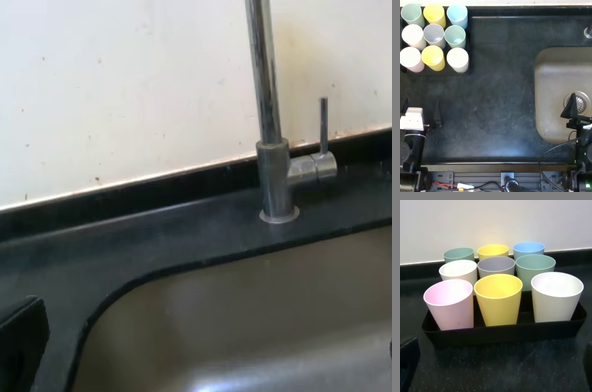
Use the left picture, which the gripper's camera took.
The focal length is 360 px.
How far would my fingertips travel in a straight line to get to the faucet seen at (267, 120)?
309 mm in a straight line.

